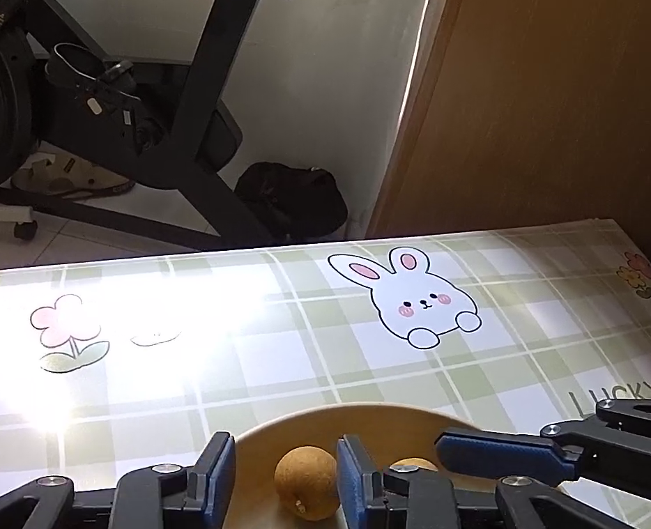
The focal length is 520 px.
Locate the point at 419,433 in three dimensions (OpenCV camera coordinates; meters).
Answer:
(0.040, 0.069, 0.206)

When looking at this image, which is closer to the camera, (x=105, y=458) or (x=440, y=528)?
(x=440, y=528)

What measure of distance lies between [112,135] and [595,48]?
0.759 metres

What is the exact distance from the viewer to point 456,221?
49.7cm

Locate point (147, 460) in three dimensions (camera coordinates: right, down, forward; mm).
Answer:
(-72, 79, 193)

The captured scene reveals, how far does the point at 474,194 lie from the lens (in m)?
0.479

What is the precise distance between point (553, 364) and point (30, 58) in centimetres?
90.2

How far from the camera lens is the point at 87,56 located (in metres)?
0.620

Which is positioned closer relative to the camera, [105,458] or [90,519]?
[90,519]

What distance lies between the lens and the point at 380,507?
0.096 meters

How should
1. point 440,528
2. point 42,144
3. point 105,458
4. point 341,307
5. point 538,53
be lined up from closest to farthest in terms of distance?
point 440,528 < point 105,458 < point 341,307 < point 538,53 < point 42,144

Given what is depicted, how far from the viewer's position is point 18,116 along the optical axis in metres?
0.803

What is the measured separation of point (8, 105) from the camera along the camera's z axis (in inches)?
30.95

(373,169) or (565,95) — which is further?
(373,169)

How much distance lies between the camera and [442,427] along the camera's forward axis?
8.17 inches

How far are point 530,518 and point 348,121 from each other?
114.7 cm

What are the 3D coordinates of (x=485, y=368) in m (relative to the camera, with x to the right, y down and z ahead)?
(0.089, 0.055, 0.274)

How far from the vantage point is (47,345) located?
0.224 m

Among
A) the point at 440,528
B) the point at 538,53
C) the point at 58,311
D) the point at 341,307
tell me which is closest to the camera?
the point at 440,528

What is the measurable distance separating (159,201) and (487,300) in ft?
2.806

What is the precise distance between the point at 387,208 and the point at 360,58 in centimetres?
69.1

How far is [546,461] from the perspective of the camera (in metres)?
0.161

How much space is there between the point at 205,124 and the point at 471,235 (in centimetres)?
55.2
